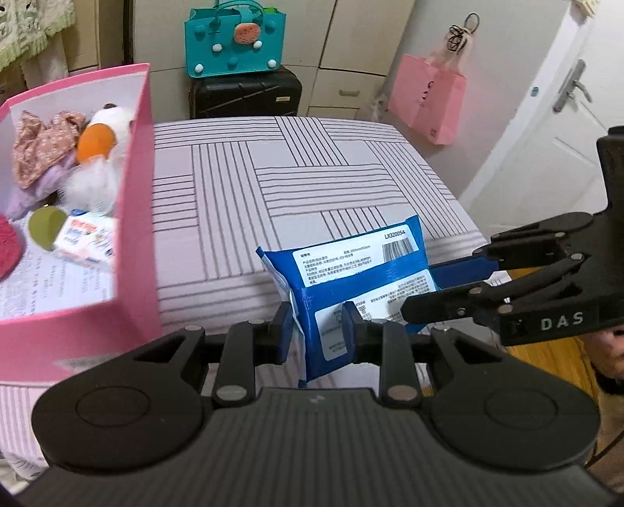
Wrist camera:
**Estimate depth: point 491,250. Roughly is fine. Spell it out.**
One hundred seventy millimetres

**Please estimate how far point 222,265 lies from point 171,265. Roughly is fine. Spell it out.**
Forty-six millimetres

**point 396,378 further than 200 millimetres from cam**
No

**Does point 82,308 sit beyond the 40 millimetres mark from the camera?**
Yes

**Depth reading at point 152,321? Roughly is fine. Spell it out.**
One hundred sixty-six millimetres

**What's the depth of point 540,238 in this frame? Roughly is fine. Spell it out.**
One hundred forty-five millimetres

**What's the depth of point 171,265 in this frame? Roughly is fine. Spell it out.**
Two hundred thirty-two millimetres

